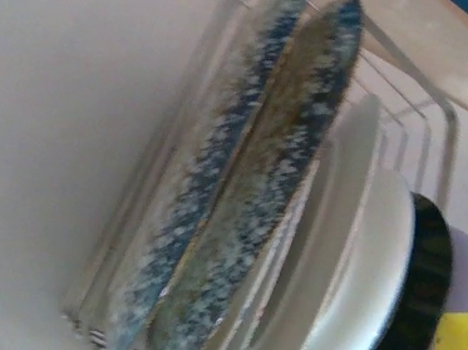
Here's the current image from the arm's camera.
### how far in front of the tool tip is the dark-rimmed plate at <422, 296>, along the approach
Tell me briefly.
Approx. 19.3 cm.

### How far left/right must the TCP travel to sit in line with the dark-rimmed plate at <422, 296>? Tell me briefly.
I'd say 14.9 cm to the right.

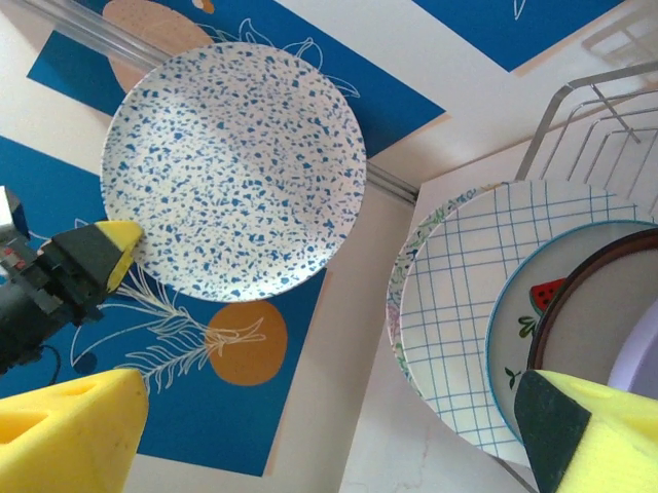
### how far in front of the tool tip is the grid-lined plate at <463, 319>, along the approach
Tell me briefly.
Approx. 23.2 cm.

### How far left/right must the TCP travel to sit in line with the grid-lined plate at <463, 319>? Tell me briefly.
I'd say 12.1 cm to the right.

